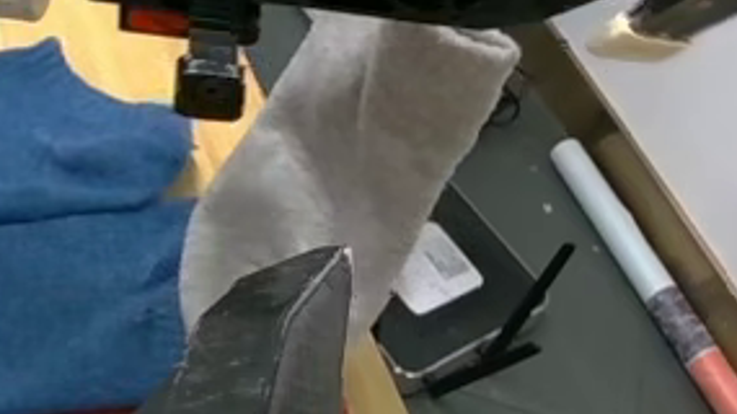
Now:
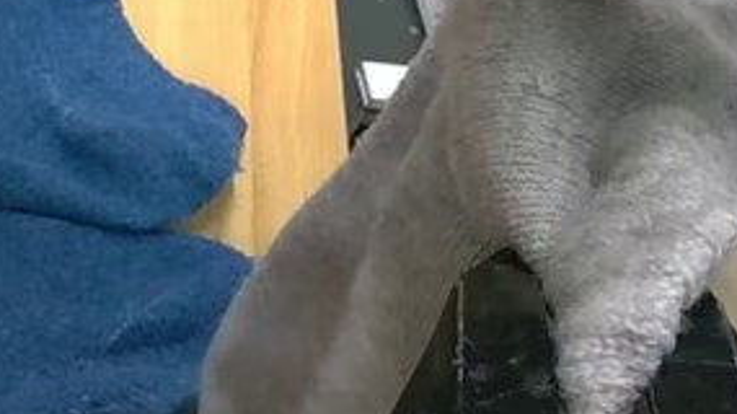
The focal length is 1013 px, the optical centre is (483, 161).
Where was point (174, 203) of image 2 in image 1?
[156, 180]
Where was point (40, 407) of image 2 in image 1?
[112, 328]
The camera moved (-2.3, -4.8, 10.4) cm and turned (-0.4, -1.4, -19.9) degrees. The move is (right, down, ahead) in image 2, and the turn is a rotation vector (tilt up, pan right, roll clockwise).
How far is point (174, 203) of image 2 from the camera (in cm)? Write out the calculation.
In image 1: (156, 180)
Lens distortion: small
With the camera's turn undone = (156, 180) rotated by (0.4, 1.4, 19.9) degrees = (197, 66)
Disparity in y = 66 - 203 = -137 px
Pixels from centre = 66 - 161 = -95 px
Depth = (focal length · move down - pixels from centre · move ahead) / disparity = (1013 · (-4.8) - (-95) · 10.4) / (-137) = (-4862.4 - (-988)) / (-137) = -3874.4 / (-137) = 28.3 cm
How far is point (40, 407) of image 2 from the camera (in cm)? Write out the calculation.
In image 1: (112, 328)
Lens distortion: small
With the camera's turn undone = (112, 328) rotated by (0.4, 1.4, 19.9) degrees = (107, 189)
Disparity in y = 189 - 407 = -218 px
Pixels from centre = 189 - 161 = 28 px
Depth = (focal length · move down - pixels from centre · move ahead) / disparity = (1013 · (-4.8) - 28 · 10.4) / (-218) = (-4862.4 - 291.2) / (-218) = -5153.6 / (-218) = 23.6 cm
